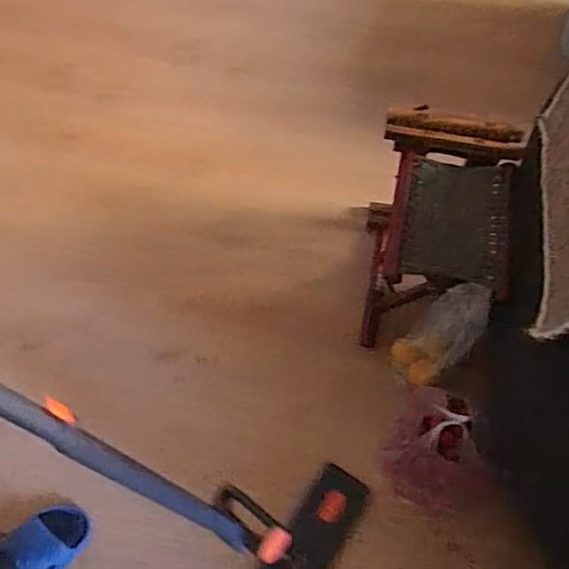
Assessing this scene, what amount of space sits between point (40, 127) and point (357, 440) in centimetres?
118.5

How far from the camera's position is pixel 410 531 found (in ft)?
3.832

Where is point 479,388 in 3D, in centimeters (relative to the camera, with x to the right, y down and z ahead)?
(38.6, 20.5, 119.1)

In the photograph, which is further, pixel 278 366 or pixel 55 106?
pixel 55 106

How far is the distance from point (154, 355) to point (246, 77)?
881mm

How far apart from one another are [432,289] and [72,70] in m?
1.169

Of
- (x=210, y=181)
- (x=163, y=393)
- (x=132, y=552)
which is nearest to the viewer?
(x=132, y=552)

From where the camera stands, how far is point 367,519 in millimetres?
1182

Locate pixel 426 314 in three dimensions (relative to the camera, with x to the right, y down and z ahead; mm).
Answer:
(299, 64, 1271)

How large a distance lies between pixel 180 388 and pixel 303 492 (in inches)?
13.40

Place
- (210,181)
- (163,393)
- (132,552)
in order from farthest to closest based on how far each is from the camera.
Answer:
(210,181)
(163,393)
(132,552)

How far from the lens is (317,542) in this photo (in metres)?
1.145

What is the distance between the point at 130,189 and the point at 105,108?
280mm

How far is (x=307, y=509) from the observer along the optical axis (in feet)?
3.843

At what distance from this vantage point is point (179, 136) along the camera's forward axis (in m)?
1.650

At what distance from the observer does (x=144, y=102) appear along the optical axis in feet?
5.525

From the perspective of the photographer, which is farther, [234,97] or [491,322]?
[234,97]

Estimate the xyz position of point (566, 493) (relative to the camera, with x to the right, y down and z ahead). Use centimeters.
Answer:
(51.4, 38.2, 110.0)

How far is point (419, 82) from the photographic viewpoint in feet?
5.895

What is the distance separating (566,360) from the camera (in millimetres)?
1106

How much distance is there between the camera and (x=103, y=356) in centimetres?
134.4

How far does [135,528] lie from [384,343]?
0.630 m
